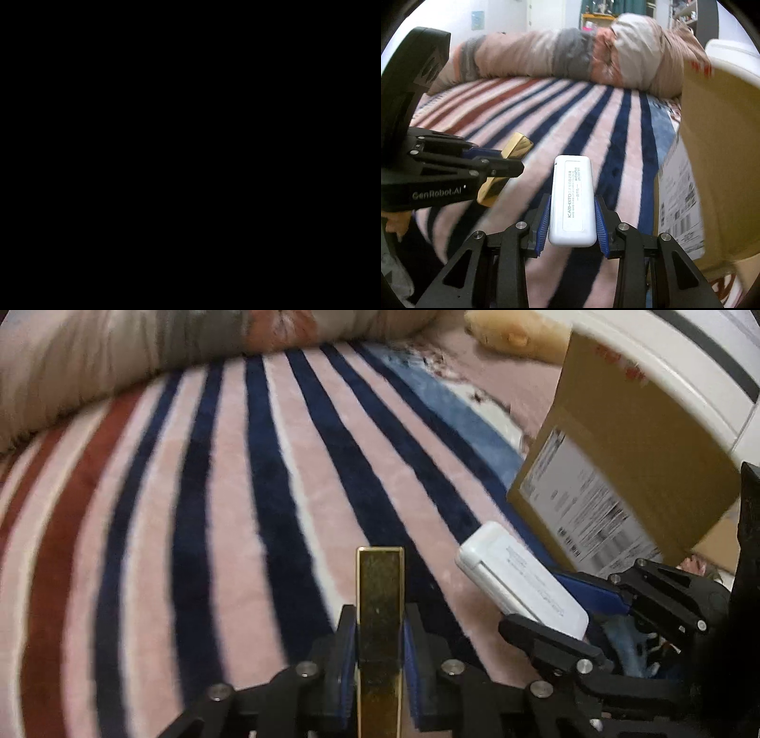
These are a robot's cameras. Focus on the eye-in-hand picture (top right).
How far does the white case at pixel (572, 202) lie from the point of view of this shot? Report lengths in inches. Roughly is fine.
Somewhere near 4 inches.

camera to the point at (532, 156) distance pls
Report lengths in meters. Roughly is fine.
Depth: 0.22 meters.

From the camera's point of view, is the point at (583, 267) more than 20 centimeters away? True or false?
false

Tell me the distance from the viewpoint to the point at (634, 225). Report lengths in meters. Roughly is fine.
0.15 meters from the camera.

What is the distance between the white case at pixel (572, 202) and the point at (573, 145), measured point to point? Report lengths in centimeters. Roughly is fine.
About 14 centimeters.

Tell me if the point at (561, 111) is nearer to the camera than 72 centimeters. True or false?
true

